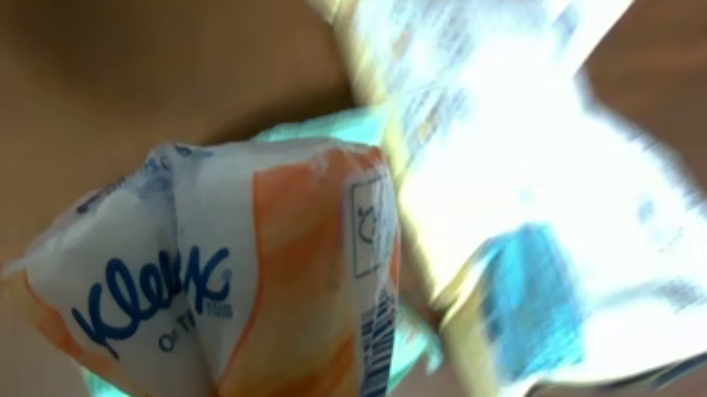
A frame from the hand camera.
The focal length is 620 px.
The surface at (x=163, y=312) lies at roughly 0.07 metres from the camera.
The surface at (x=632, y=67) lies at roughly 0.32 metres from the camera.
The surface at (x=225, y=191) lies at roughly 0.07 metres from the camera.
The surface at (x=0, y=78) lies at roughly 0.23 metres from the camera.
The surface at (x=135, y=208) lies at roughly 0.07 metres from the camera.
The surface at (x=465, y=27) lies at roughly 0.22 metres from the camera.
